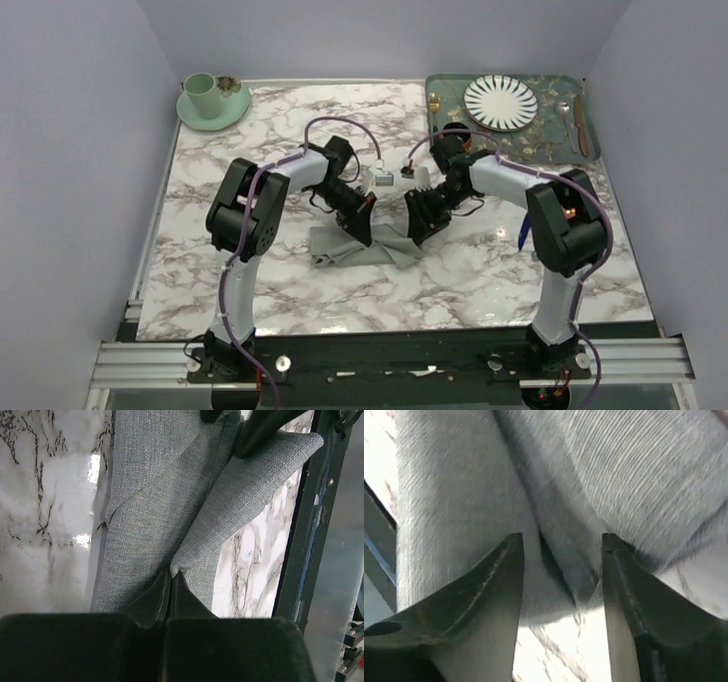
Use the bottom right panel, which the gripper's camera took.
(1) Is the napkin @ column 588, row 427 left or right of the gripper, and by how much in millimeters? Reply in plain English.
Solution: The lateral offset of the napkin @ column 588, row 427 from the gripper fingertips is 8 millimetres to the right.
(2) How far forward, along the gripper's axis, is the napkin @ column 588, row 427 from the tips of the jaws in millimeters? Reply in plain English.
Solution: In the pointing direction, the distance still to close between the jaws and the napkin @ column 588, row 427 is 9 millimetres.
